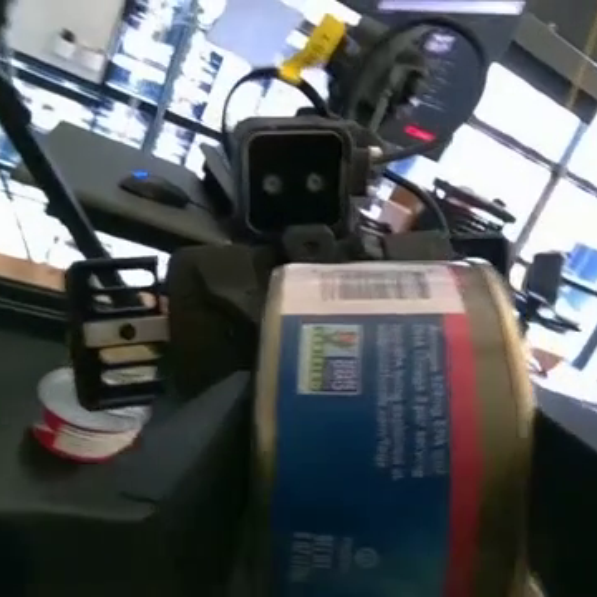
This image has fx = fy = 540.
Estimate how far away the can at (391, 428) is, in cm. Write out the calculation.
Physical size ≈ 4.3 cm
Endpoints: (254, 428), (531, 428)
Size in pixels = 531 - 254 = 277 px
Distance from the camera = focal length · physical size / size in pixels = 540 · 4.3 / 277 = 8.4 cm
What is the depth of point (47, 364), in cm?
50.7
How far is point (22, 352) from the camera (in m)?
0.51
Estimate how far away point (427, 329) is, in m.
0.09
